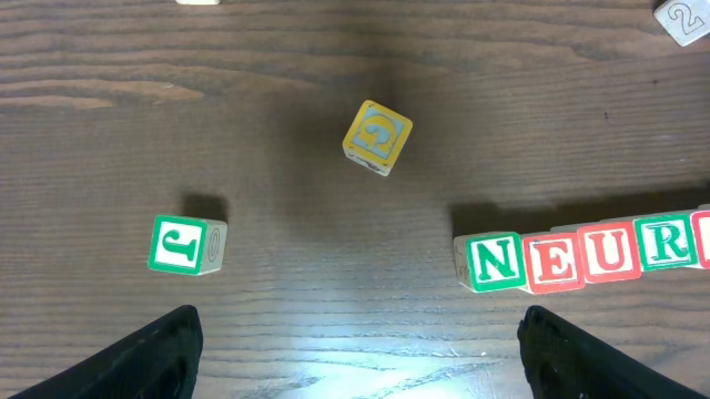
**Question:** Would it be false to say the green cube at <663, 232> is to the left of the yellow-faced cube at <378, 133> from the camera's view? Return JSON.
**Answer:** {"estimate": "yes"}

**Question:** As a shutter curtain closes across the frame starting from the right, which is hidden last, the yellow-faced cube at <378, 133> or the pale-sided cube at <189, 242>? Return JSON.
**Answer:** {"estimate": "the pale-sided cube"}

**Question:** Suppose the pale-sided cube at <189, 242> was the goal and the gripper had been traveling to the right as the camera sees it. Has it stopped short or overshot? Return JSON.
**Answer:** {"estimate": "overshot"}

